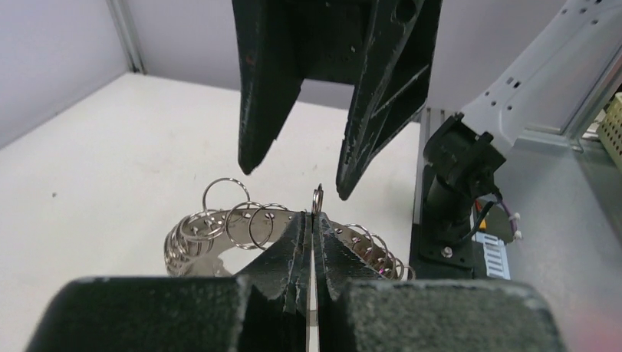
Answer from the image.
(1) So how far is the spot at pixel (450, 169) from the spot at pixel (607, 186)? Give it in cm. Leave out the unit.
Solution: 35.9
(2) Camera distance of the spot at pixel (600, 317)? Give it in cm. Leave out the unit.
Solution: 37.6
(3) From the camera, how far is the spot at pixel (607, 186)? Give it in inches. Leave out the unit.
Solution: 21.4
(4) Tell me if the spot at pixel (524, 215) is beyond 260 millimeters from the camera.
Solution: Yes
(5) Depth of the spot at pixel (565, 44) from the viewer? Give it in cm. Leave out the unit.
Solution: 34.1
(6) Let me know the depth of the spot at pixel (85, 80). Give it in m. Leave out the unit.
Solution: 0.731
